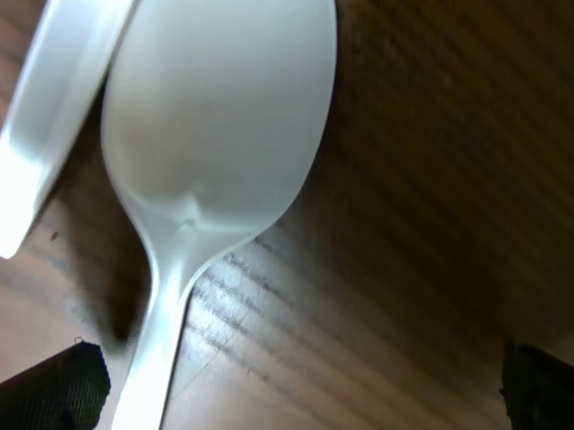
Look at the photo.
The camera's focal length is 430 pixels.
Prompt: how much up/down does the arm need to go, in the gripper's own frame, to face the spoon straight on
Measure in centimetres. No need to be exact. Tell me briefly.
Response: About 6 cm up.

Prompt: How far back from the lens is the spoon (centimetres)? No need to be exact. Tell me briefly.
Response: It's 7 cm away.

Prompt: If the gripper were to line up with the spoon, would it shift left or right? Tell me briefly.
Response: Left for the spoon.

